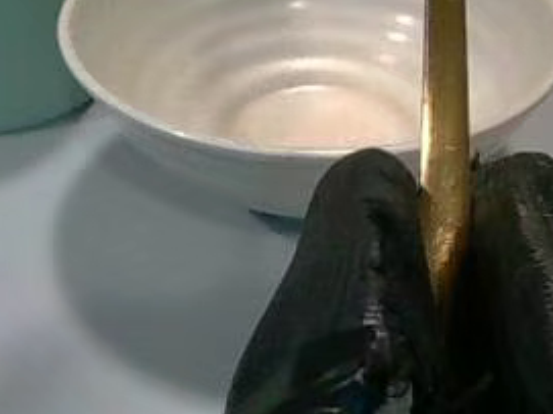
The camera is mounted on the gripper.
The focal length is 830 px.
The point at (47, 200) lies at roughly 30 cm from the camera.
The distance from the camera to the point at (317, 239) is 8 cm.
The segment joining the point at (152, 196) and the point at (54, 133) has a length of 6 cm.
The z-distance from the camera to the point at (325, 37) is 32 cm.
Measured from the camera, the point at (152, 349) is 25 cm away.
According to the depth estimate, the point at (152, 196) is 29 cm from the camera.
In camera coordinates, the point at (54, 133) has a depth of 32 cm.
